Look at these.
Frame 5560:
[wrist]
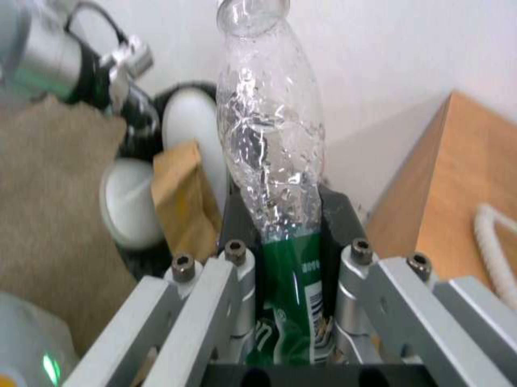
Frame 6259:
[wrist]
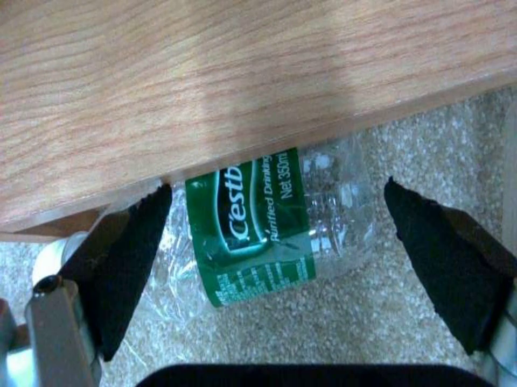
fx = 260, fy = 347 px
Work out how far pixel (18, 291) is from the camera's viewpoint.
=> About 0.192 m
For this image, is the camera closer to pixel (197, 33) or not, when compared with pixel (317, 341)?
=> Yes
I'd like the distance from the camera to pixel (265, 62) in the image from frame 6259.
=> About 0.111 m
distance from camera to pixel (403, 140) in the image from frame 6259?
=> About 0.170 m
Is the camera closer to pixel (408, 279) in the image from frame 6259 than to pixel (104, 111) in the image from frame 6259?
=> No
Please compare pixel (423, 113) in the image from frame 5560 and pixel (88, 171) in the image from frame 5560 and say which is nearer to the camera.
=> Pixel (423, 113) in the image from frame 5560
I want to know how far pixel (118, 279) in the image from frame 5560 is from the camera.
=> About 0.626 m
